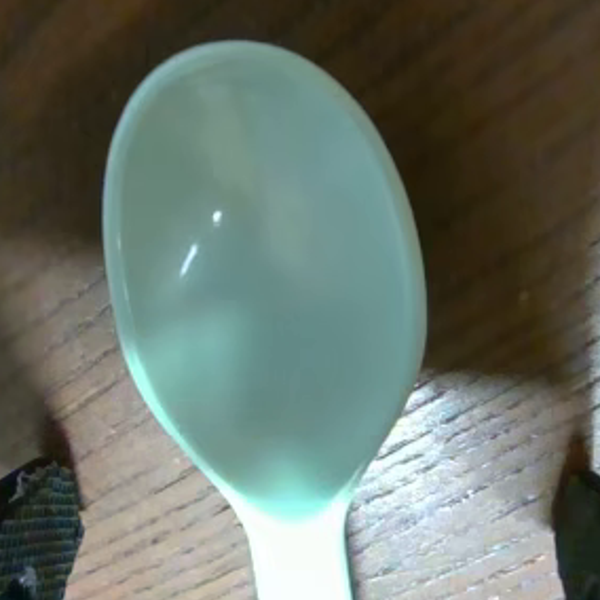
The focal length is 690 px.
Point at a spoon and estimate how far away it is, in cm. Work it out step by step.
Position in the image: (265, 275)
Opposite edges: (130, 370), (425, 328)
Size in the image = √((425 − 130)² + (370 − 328)²) = 298 px
Actual size ≈ 3.3 cm
Distance = focal length × actual size ÷ size in the image = 690 × 3.3 ÷ 298 = 7.6 cm
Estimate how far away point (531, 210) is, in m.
0.07
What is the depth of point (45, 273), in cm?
8.1
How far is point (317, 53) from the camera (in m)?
0.07
